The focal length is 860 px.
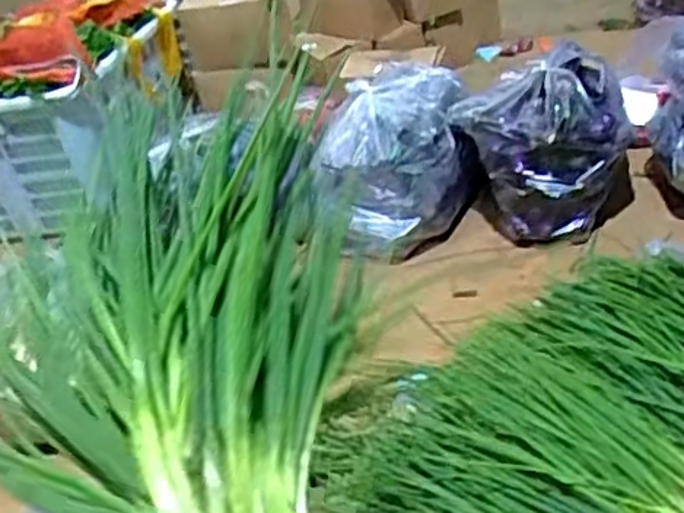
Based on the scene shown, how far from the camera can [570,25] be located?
2.379 meters

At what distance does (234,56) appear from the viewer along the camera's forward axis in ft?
7.665

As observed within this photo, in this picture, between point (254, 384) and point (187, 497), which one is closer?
point (187, 497)

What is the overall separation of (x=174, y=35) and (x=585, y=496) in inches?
69.73

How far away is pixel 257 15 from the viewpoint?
2.290 meters

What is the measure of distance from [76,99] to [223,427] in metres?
1.649

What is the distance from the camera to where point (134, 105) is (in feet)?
6.679

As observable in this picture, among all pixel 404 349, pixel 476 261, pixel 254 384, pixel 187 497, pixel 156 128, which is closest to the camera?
pixel 187 497

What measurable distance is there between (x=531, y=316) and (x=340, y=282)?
1.641 feet

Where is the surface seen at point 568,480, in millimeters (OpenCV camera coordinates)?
(226, 221, 862)

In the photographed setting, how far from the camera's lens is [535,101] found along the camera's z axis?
1.484m

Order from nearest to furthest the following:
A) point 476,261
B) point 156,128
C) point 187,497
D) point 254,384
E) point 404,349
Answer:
point 187,497 → point 254,384 → point 404,349 → point 476,261 → point 156,128

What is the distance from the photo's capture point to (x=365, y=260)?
159.1 centimetres

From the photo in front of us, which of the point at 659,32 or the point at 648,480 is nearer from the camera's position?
the point at 648,480

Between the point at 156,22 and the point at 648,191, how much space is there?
4.204 feet

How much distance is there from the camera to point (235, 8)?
227.6 cm

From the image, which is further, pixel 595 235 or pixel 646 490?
pixel 595 235

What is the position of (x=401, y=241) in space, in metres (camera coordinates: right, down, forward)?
(0.115, -0.032, 1.620)

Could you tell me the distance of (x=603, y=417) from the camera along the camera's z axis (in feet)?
3.069

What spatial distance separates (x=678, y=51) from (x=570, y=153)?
0.274 meters

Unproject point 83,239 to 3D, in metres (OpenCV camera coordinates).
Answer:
(-0.575, -0.048, 2.058)

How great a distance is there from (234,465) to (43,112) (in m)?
1.622

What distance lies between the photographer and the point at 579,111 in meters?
1.442
